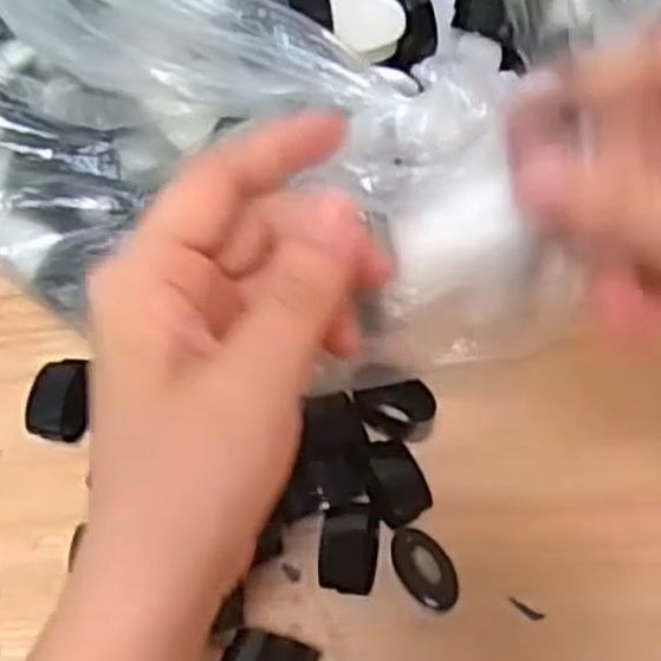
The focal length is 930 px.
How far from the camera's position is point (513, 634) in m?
0.332

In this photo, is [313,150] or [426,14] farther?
[426,14]

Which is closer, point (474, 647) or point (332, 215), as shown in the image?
point (332, 215)

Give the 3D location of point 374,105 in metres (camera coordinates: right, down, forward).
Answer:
(0.014, -0.070, 0.299)

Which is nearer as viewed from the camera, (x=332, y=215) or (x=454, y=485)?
(x=332, y=215)

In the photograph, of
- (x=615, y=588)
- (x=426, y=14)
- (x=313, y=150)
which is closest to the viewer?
(x=313, y=150)

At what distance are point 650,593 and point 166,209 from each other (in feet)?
0.728

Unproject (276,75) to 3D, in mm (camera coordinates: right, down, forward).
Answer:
(-17, -80, 305)

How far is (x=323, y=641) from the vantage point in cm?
33.4

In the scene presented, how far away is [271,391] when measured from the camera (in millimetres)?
216

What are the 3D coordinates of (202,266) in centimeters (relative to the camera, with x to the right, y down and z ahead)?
(-3.2, -1.6, 23.9)

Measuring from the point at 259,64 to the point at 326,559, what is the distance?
0.565ft

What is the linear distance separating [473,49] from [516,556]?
0.662ft

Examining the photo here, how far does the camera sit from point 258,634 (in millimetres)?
334

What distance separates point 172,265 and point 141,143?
0.521ft

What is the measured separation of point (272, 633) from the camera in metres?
0.336

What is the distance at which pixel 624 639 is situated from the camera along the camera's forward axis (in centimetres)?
32.5

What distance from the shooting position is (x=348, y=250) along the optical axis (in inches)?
8.94

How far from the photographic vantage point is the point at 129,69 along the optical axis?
1.048ft

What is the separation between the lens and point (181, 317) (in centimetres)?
22.9

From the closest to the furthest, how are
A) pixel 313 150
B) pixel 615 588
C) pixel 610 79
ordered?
pixel 610 79 → pixel 313 150 → pixel 615 588

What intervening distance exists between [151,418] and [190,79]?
138mm
